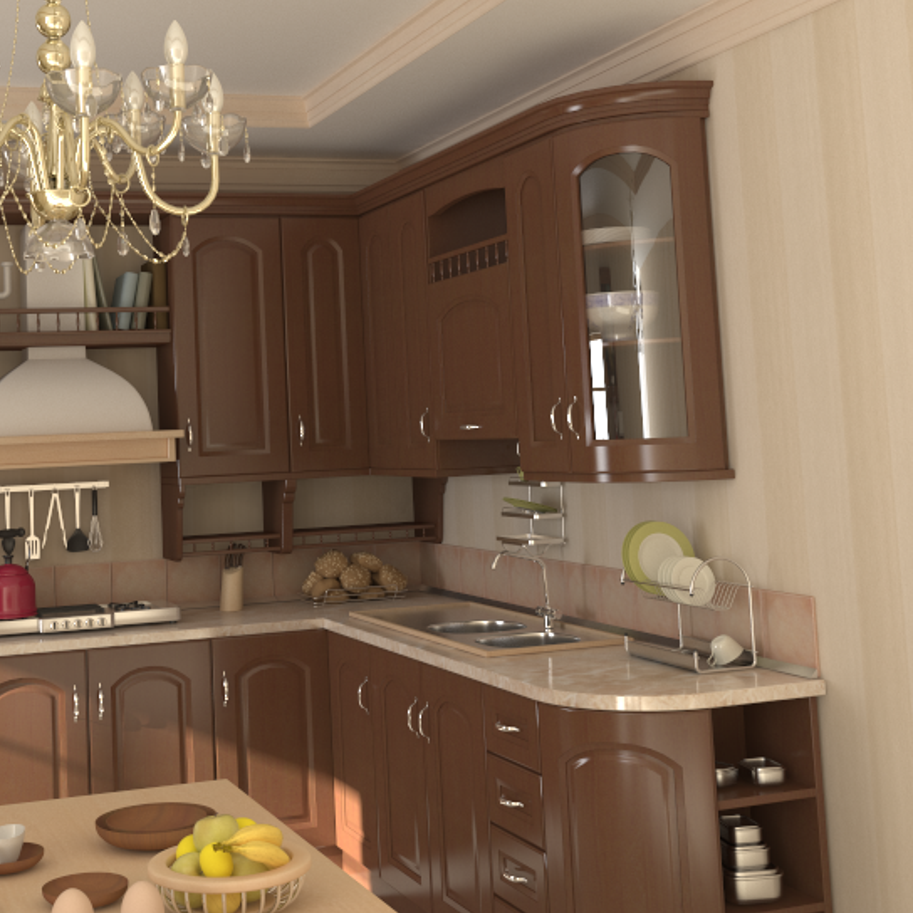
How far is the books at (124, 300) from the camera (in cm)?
534.1
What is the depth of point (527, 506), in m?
4.646
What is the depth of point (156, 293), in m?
5.348
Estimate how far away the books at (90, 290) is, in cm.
530.5
